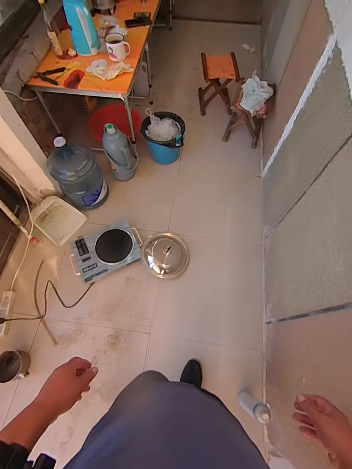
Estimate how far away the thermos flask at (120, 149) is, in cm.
147.8
